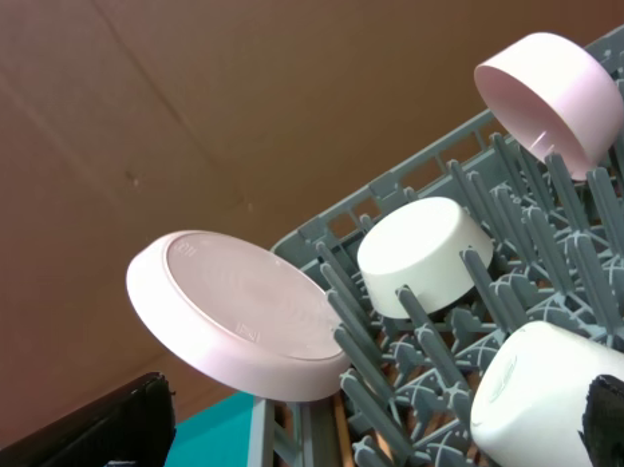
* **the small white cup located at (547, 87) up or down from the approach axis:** up
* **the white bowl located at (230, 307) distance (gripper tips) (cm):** 22.2
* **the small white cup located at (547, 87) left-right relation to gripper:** right
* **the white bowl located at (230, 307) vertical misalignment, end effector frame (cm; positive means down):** 9.2
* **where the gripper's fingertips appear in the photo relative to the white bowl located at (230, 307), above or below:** below
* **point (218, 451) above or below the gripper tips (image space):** below
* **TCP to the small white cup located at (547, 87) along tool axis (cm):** 22.3
